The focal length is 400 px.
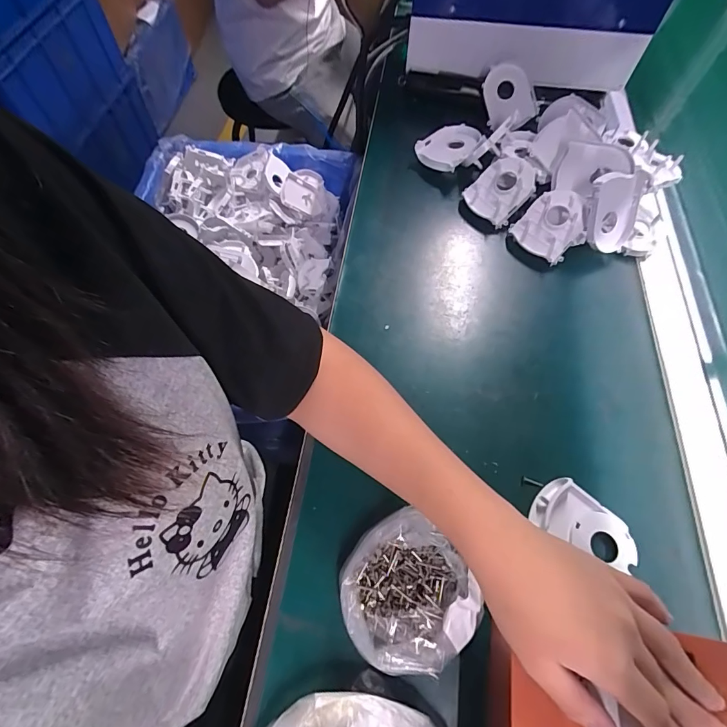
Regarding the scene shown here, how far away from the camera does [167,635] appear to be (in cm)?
26.3

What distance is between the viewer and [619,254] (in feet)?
1.559

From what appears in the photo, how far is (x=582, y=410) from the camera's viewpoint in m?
0.390

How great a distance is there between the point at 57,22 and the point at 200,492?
1.431m

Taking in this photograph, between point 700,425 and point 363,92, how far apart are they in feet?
2.273

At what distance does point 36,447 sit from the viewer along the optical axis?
164 mm

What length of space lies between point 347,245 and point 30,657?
43.5cm

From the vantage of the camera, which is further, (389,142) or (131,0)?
(131,0)

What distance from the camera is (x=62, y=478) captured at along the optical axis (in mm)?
177

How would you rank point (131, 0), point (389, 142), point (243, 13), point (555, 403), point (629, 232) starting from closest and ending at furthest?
point (555, 403)
point (629, 232)
point (389, 142)
point (243, 13)
point (131, 0)

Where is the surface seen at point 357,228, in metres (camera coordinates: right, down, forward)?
(-0.008, -0.169, 0.497)

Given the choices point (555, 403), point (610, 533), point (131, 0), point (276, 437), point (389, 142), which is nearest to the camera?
point (610, 533)

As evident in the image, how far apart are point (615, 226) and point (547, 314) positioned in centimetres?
13.1

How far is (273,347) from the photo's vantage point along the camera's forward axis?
11.07 inches

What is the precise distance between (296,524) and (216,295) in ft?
0.671

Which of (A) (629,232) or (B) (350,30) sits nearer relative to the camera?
(A) (629,232)

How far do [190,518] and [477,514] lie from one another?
17.7cm

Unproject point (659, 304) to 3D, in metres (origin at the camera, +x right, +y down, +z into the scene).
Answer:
(0.361, -0.072, 0.486)

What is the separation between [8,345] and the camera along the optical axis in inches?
6.01

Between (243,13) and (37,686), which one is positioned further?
(243,13)

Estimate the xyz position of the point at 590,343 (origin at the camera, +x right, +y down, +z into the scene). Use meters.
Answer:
(0.240, -0.021, 0.421)

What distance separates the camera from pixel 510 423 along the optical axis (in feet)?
1.270

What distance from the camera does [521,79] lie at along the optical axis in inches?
20.81
